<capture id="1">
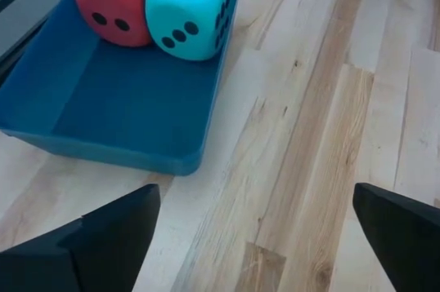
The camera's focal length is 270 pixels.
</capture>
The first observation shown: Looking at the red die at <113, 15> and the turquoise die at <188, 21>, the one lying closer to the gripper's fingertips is the turquoise die.
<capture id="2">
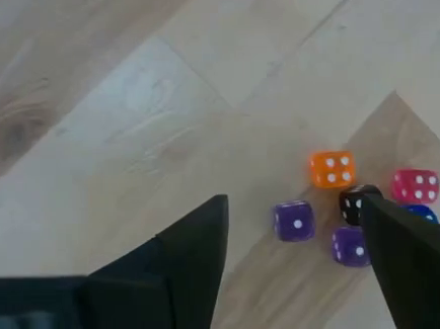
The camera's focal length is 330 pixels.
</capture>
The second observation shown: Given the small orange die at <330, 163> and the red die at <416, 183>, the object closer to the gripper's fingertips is the small orange die.
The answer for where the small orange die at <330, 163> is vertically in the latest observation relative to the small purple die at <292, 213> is up.
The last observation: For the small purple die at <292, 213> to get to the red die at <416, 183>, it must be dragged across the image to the right.
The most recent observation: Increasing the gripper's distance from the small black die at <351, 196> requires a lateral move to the left.
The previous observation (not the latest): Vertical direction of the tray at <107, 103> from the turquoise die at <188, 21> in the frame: down
